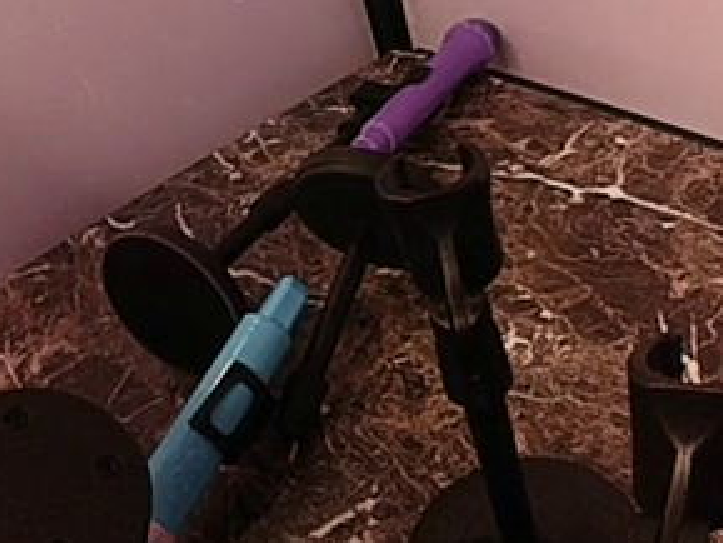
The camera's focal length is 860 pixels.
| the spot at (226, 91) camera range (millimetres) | 831 |
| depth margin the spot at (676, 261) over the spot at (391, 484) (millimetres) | 71 |
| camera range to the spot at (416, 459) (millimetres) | 453 |
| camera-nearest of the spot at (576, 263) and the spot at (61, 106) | spot at (576, 263) |
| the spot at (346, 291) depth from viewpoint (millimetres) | 515 |
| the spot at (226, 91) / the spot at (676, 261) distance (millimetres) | 490 |
